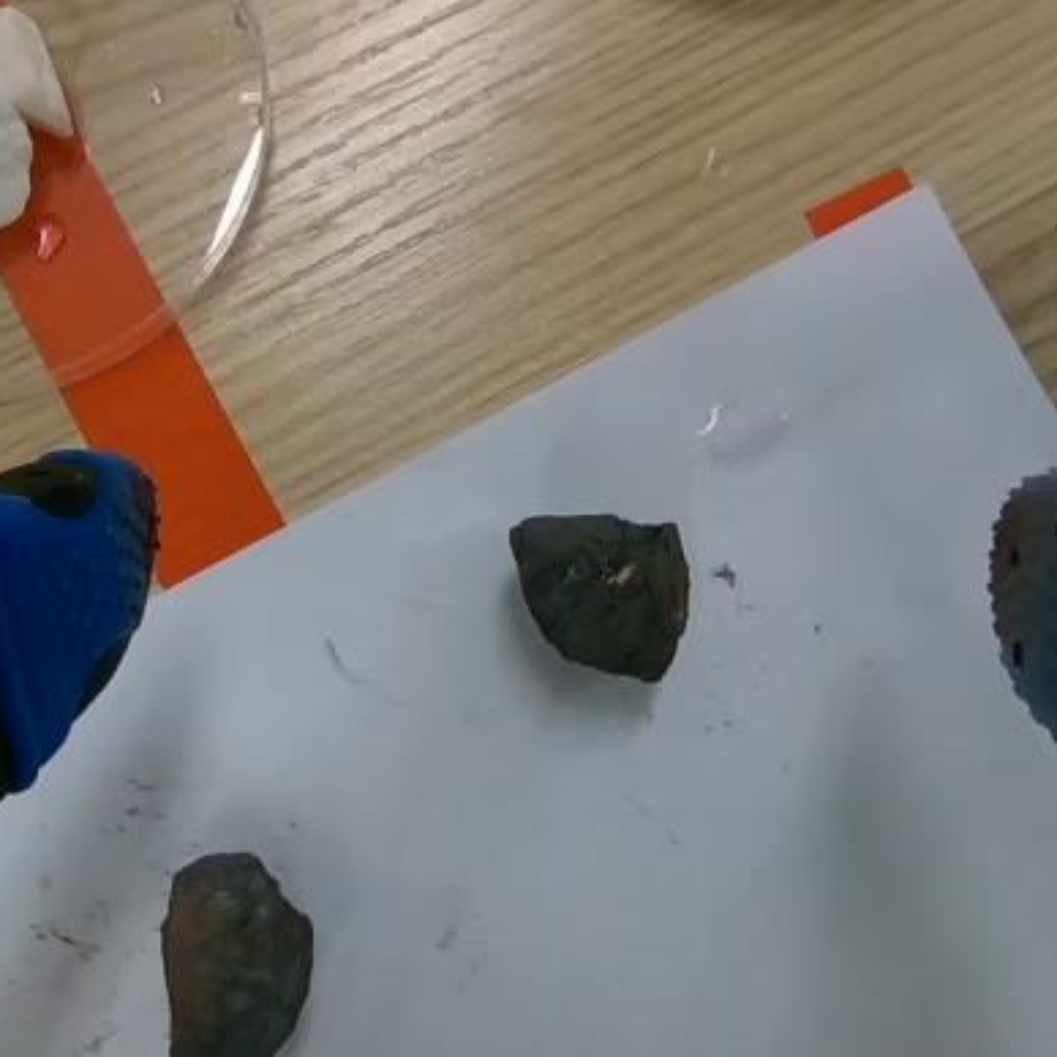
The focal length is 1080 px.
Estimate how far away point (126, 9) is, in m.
0.169
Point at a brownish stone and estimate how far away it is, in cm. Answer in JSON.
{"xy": [235, 971], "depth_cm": 13.2}
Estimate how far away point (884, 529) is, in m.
0.166
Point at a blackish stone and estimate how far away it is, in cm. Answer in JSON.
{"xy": [606, 592], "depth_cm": 14.4}
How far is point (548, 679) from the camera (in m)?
0.159
